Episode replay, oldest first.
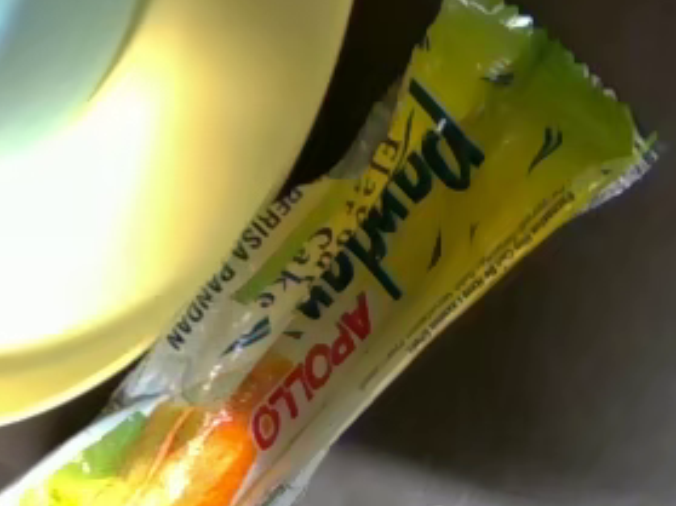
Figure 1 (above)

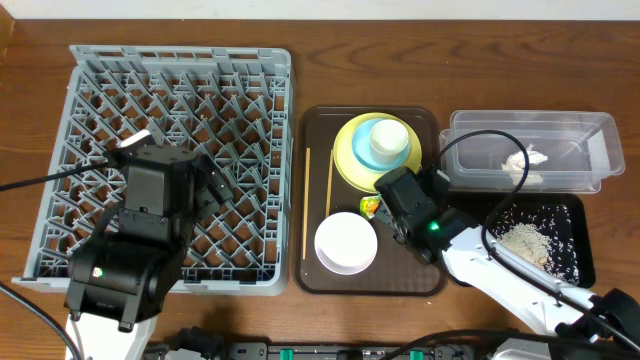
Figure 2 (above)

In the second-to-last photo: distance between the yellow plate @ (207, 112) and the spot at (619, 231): 7.0 centimeters.
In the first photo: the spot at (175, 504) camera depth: 11.5 centimeters.
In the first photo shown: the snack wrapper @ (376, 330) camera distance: 12.0 centimeters.
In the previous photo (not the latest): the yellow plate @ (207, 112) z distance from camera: 13.7 centimeters.
